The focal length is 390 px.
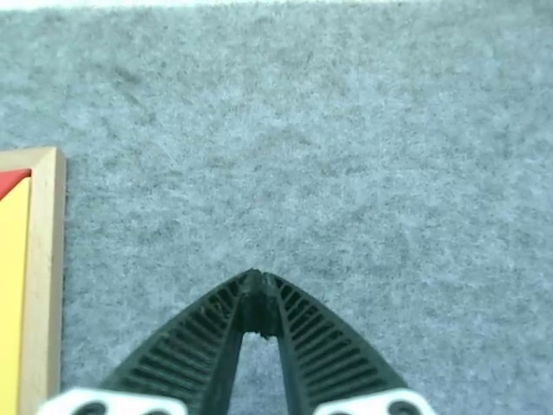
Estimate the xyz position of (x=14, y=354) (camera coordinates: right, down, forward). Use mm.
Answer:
(-95, 51, 136)

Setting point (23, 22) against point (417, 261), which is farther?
point (23, 22)

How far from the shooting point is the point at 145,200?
162mm

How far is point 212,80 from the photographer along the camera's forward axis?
180 millimetres

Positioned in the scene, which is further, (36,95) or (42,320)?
(36,95)

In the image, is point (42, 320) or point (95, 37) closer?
point (42, 320)

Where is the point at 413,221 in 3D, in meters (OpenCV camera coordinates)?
(0.052, 0.006, 0.161)

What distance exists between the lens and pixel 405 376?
146 mm

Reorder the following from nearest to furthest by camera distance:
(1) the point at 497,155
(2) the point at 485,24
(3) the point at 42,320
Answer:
1. (3) the point at 42,320
2. (1) the point at 497,155
3. (2) the point at 485,24

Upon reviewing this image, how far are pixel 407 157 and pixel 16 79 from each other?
18.0 centimetres

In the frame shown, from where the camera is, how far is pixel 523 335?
15.0 centimetres

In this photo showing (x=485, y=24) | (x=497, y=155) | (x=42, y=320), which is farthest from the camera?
(x=485, y=24)

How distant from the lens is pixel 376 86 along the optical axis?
18.1 centimetres

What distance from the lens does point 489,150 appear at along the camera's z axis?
173 mm

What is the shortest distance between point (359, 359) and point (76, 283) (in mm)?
117

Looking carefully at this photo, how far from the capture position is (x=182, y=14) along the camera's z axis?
190 millimetres

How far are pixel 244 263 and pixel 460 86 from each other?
12.8cm

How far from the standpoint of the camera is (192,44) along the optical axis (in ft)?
0.61

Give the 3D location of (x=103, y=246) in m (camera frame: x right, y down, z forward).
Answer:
(-0.073, 0.016, 0.156)

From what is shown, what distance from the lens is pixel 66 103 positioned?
0.17 metres

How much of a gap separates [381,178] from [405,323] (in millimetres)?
60

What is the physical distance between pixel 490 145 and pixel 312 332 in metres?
0.13

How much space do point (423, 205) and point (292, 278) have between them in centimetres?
6.3
